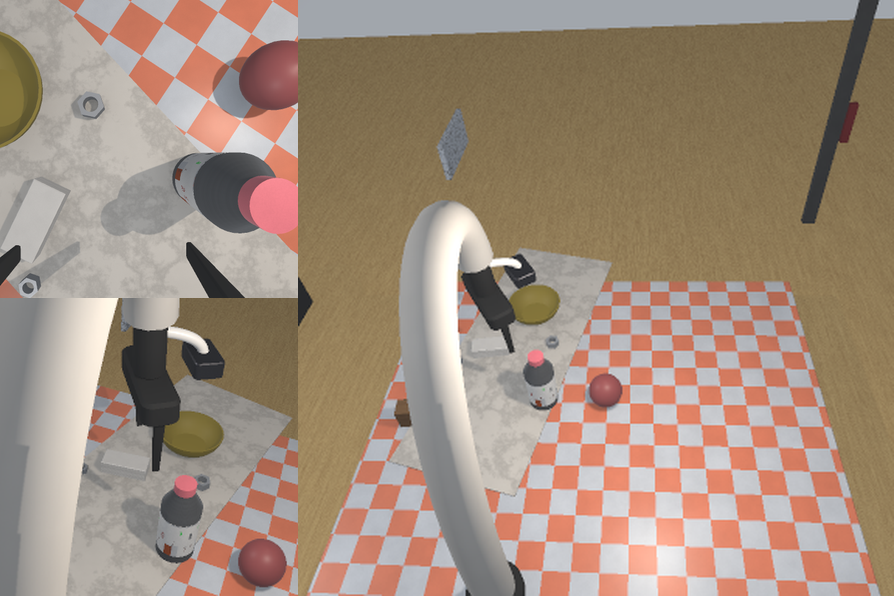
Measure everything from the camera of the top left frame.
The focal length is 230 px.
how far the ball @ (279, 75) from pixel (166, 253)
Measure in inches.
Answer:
That's roughly 8.3 in.
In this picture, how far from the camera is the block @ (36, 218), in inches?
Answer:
Approximately 8.8 in.
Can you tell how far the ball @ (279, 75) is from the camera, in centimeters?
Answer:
I'd estimate 21.6 cm.
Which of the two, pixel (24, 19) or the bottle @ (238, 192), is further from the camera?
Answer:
Pixel (24, 19) is more distant.
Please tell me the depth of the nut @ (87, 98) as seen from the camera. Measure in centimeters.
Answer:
Depth: 24.7 cm.
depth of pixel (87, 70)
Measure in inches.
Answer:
The camera is 10.1 in from pixel (87, 70).
